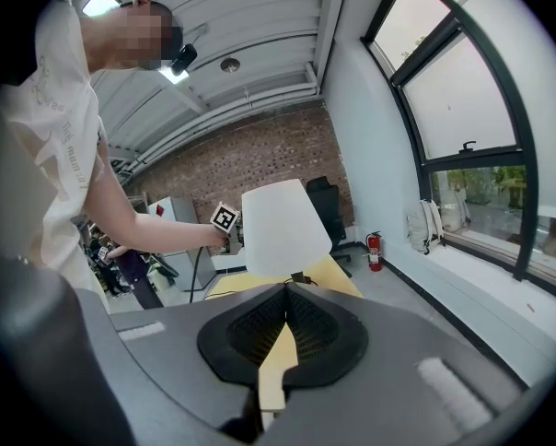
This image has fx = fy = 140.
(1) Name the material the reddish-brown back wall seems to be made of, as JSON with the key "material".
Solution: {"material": "brick"}
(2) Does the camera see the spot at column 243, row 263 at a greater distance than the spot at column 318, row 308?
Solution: yep
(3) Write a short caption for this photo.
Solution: Gripper's view of a workshop with a white lampshade
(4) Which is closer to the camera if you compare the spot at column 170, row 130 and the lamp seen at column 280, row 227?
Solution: the lamp seen at column 280, row 227
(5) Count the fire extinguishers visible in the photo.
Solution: One fire extinguisher
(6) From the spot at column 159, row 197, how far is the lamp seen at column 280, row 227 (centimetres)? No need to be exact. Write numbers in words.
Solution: three hundred twenty-six centimetres
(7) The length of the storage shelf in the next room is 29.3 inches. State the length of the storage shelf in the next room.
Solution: The storage shelf in the next room is 29.3 inches long.
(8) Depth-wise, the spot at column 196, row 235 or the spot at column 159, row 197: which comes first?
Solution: the spot at column 196, row 235
